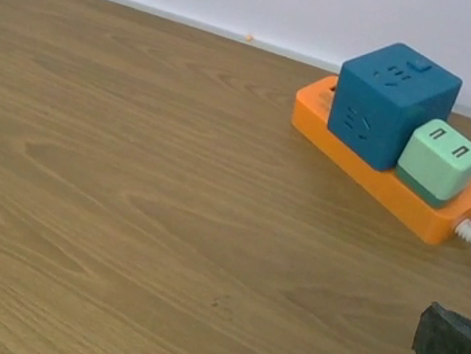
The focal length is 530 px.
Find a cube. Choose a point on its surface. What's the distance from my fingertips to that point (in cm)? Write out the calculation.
Where the fingertips would meet: at (172, 344), depth: about 9.6 cm
Cube: at (391, 89), depth: about 34.1 cm
Forward = object depth - fingertip depth = 34.1 - 9.6 = 24.5 cm
Right of the fingertips: about 14.5 cm
Down from the fingertips: about -8.2 cm
Total distance = sqrt(forward^2 + right^2 + down^2) = sqrt(24.5^2 + 14.5^2 + (-8.2)^2) = 29.6 cm
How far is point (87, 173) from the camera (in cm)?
42.6
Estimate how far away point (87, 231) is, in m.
0.387
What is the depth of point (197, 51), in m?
0.533
